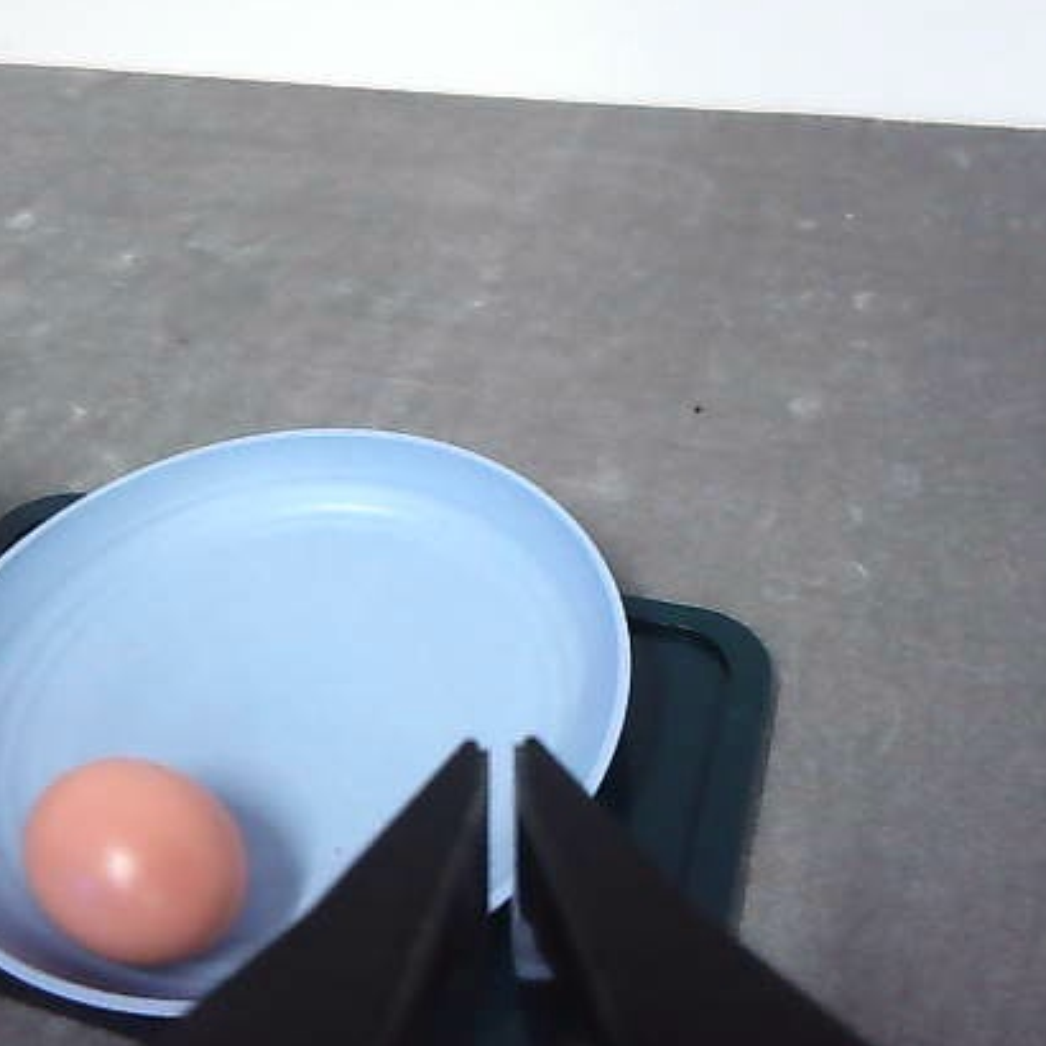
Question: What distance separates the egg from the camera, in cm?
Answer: 26.1

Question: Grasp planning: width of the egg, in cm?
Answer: 5.3

